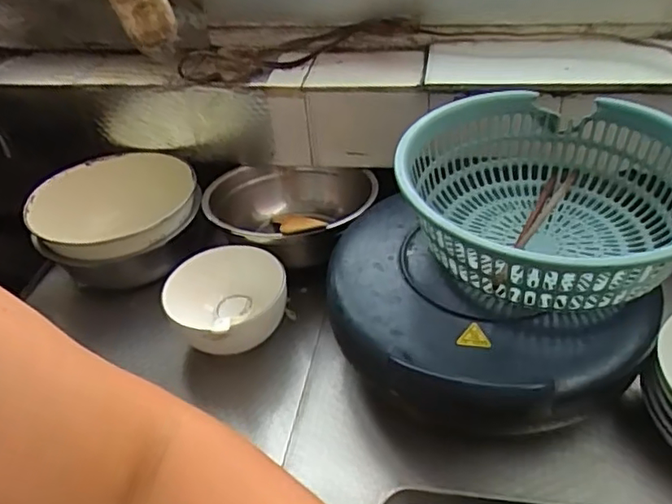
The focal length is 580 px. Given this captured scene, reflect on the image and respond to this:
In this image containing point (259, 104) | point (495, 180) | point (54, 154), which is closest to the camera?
point (495, 180)

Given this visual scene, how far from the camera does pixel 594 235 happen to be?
57.0cm

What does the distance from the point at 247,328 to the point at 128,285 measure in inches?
8.84

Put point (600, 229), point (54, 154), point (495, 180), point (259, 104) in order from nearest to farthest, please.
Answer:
1. point (600, 229)
2. point (495, 180)
3. point (259, 104)
4. point (54, 154)

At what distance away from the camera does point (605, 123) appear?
595 millimetres

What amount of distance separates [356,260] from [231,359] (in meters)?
0.186

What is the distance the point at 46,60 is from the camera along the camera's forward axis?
2.690 ft

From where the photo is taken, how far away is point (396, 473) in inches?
20.63

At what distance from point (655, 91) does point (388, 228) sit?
329mm

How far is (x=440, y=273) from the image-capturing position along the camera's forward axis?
0.554 metres

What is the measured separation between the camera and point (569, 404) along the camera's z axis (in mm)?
485

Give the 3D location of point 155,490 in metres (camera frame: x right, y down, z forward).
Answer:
(-0.076, 0.102, 0.251)

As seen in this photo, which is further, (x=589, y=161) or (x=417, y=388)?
(x=589, y=161)

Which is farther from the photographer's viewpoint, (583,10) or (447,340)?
(583,10)

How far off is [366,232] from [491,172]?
159 mm

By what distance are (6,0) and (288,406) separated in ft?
2.194

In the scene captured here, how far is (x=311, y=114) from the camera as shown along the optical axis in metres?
0.741

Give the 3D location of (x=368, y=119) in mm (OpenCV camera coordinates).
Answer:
(41, -165, 727)

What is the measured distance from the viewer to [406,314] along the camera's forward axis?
52.6 cm

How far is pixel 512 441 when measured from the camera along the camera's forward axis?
0.524 metres

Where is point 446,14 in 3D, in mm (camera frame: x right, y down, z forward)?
(136, -292, 715)

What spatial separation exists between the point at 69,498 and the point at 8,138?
2.471 ft

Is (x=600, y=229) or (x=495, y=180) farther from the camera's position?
(x=495, y=180)
